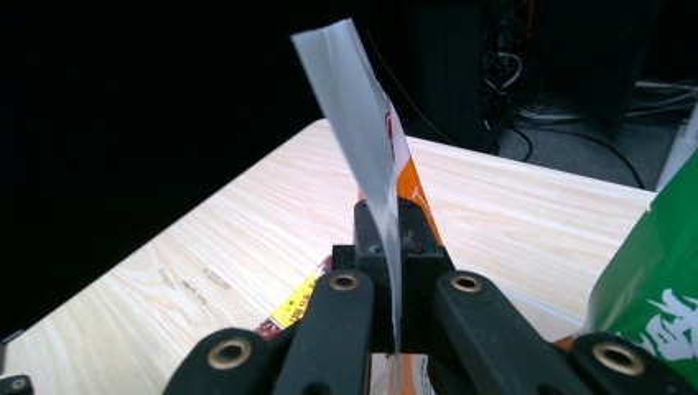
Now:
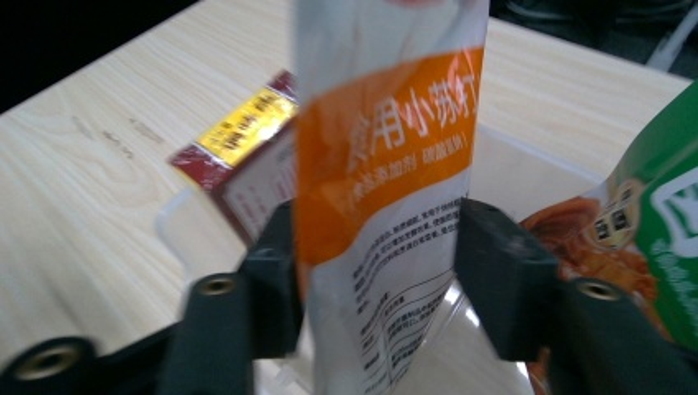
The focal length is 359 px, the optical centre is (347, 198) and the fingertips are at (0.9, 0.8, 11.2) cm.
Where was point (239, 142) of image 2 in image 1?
[299, 316]
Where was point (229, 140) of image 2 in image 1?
[293, 315]
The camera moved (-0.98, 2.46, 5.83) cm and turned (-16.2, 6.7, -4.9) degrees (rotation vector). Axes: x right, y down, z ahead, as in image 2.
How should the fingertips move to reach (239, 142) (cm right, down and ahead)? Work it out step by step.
In image 1: (299, 316)
Lens distortion: small
Corrected for the turn = (299, 316) rotated by (16.2, -6.7, 4.9) degrees = (253, 206)
Parallax in y = 206 - 142 = 64 px
Pixels from centre = 206 - 198 = 8 px
Depth = (focal length · move down - pixels from centre · move ahead) / parallax = (359 · 2.46 - 8 · 5.83) / 64 = (883.14 - 46.64) / 64 = 836.5 / 64 = 13.1 cm
Right of the camera = (x - centre x) · depth / focal length = (239 - 347) · 13.1 / 359 = -3.9 cm
Down from the camera = (y - centre y) · depth / focal length = (142 - 198) · 13.1 / 359 = -2.0 cm
Offset = (right, down, depth) - fingertips = (-3.9, -2.0, 13.1) - (0.9, 0.8, 11.2) = (-4.8, -2.8, 1.9) cm
Between the fingers? no
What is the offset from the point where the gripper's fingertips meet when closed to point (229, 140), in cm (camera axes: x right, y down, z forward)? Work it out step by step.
In image 1: (293, 315)
Lens distortion: small
Corrected for the turn = (293, 315) rotated by (16.2, -6.7, 4.9) degrees = (247, 205)
Parallax in y = 205 - 140 = 65 px
Pixels from centre = 205 - 198 = 7 px
Depth = (focal length · move down - pixels from centre · move ahead) / parallax = (359 · 2.46 - 7 · 5.83) / 65 = (883.14 - 40.81) / 65 = 842.33 / 65 = 13.0 cm
Right of the camera = (x - centre x) · depth / focal length = (229 - 347) · 13.0 / 359 = -4.3 cm
Down from the camera = (y - centre y) · depth / focal length = (140 - 198) · 13.0 / 359 = -2.1 cm
Offset = (right, down, depth) - fingertips = (-4.3, -2.1, 13.0) - (0.9, 0.8, 11.2) = (-5.2, -2.9, 1.8) cm
Between the fingers? no
